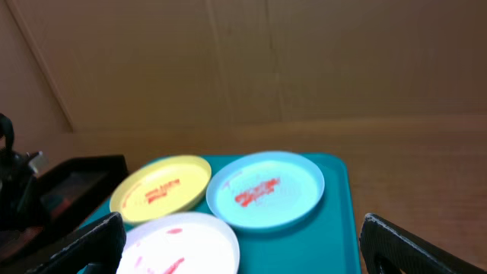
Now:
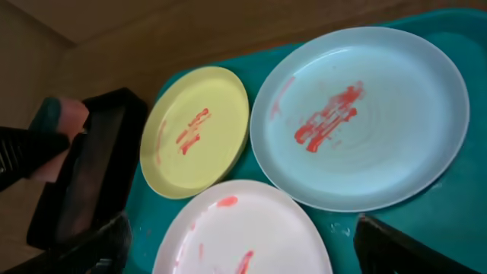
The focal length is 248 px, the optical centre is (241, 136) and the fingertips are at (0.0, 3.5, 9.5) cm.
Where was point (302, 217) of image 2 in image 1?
[230, 237]
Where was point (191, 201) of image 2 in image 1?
[146, 223]
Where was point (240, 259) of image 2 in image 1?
[171, 264]
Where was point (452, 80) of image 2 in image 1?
[320, 181]
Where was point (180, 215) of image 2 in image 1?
[133, 231]
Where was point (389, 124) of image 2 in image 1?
[289, 196]
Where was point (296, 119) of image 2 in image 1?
[238, 190]
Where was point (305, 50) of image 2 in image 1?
[249, 158]
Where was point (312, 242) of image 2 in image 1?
[232, 249]
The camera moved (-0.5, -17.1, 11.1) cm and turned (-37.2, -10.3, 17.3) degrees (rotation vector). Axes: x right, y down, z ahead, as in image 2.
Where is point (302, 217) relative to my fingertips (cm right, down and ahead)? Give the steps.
Same point in image 1: (230, 237)
Lens distortion: small
Corrected for the turn = (230, 237) rotated by (37.2, 10.3, -17.3) degrees = (281, 63)
Shift in y = 63 − 217 = -154 px
Pixels from centre = 63 − 136 = -73 px
Depth = (focal length × move down − pixels from centre × move ahead) ÷ shift = (248 × (-17.1) − (-73) × 11.1) ÷ (-154) = (-4240.8 − (-810.3)) ÷ (-154) = -3430.5 ÷ (-154) = 22.3 cm
Right of the camera = (x − centre x) × depth ÷ focal length = (302 − 241) × 22.3 ÷ 248 = 5.5 cm
Down from the camera = (y − centre y) × depth ÷ focal length = (217 − 136) × 22.3 ÷ 248 = 7.3 cm
Offset = (right, down, depth) − fingertips = (5.5, 7.3, 22.3) − (0.0, 3.5, 9.5) = (5.5, 3.8, 12.8) cm
Would the fingertips close on that exact spot? no
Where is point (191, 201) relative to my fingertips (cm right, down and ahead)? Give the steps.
Same point in image 1: (146, 223)
Lens distortion: small
Corrected for the turn = (146, 223) rotated by (37.2, 10.3, -17.3) degrees = (201, 74)
Shift in y = 74 − 201 = -127 px
Pixels from centre = 74 − 136 = -62 px
Depth = (focal length × move down − pixels from centre × move ahead) ÷ shift = (248 × (-17.1) − (-62) × 11.1) ÷ (-127) = (-4240.8 − (-688.2)) ÷ (-127) = -3552.6 ÷ (-127) = 28.0 cm
Right of the camera = (x − centre x) × depth ÷ focal length = (191 − 241) × 28.0 ÷ 248 = -5.6 cm
Down from the camera = (y − centre y) × depth ÷ focal length = (201 − 136) × 28.0 ÷ 248 = 7.3 cm
Offset = (right, down, depth) − fingertips = (-5.6, 7.3, 28.0) − (0.0, 3.5, 9.5) = (-5.6, 3.8, 18.5) cm
Would the fingertips close on that exact spot? no
